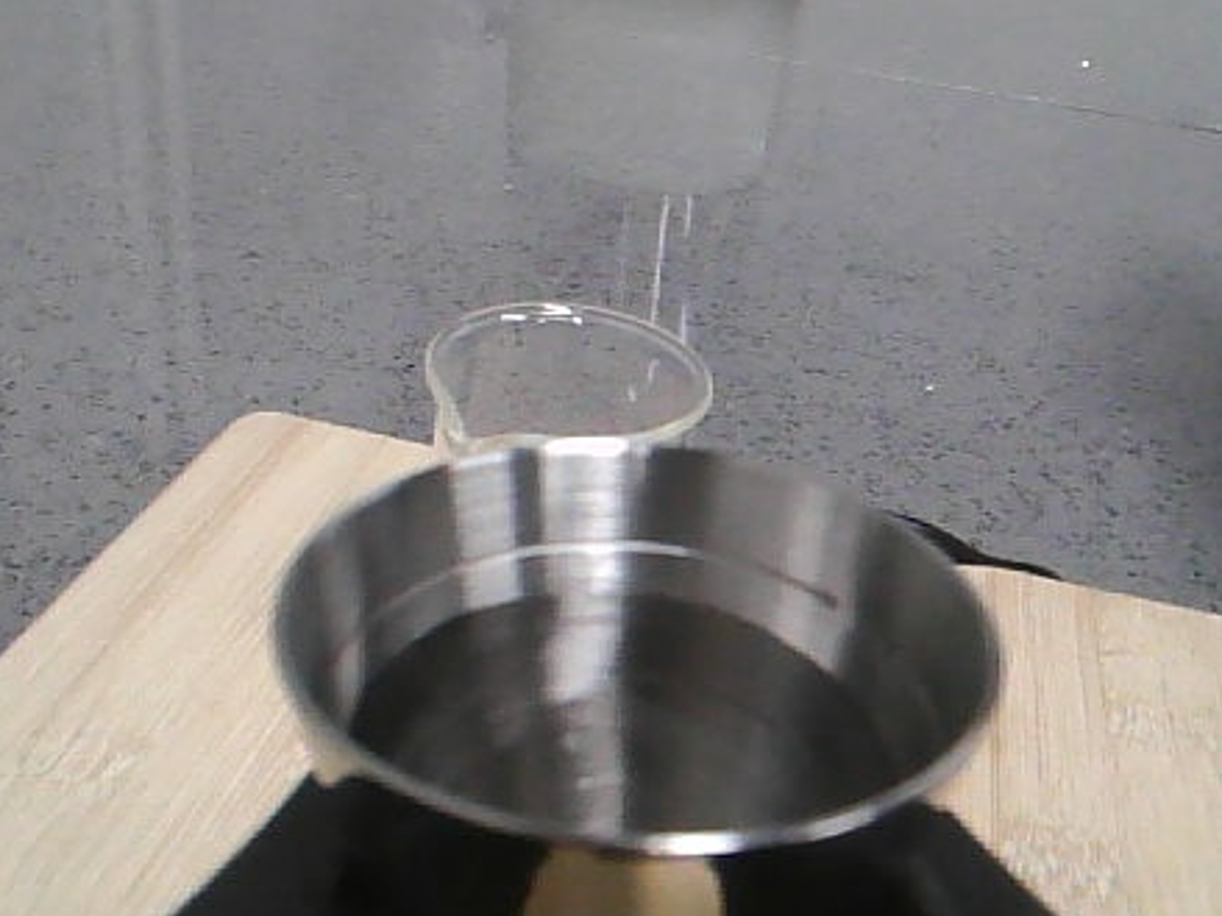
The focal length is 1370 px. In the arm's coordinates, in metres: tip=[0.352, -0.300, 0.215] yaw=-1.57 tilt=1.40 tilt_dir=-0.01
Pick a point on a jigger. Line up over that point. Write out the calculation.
Jigger: at (644, 655)
Spot straight below the gripper: (611, 818)
Error right in the picture ≈ 0.001 m
Error up in the picture ≈ 0.004 m
Picture right, in the arm's axes = (cos(yaw), sin(yaw)) = (cos(-1.57), sin(-1.57)) = (0.001, -1.000)
Picture up, in the arm's axes = (-sin(yaw), cos(yaw)) = (1.000, 0.001)
Move = error right × picture right + error up × picture up = 0.001 × (0.001, -1.000) + 0.004 × (1.000, 0.001) = (0.004, -0.001) m
Goal = tip + move = (0.352, -0.300) + (0.004, -0.001) = (0.356, -0.301) m
Distance to move = √(0.004² + (-0.001)²) = 0.004 m
Lined up to begin with (within 0.02 m)? 0.004 < 0.02, so yes
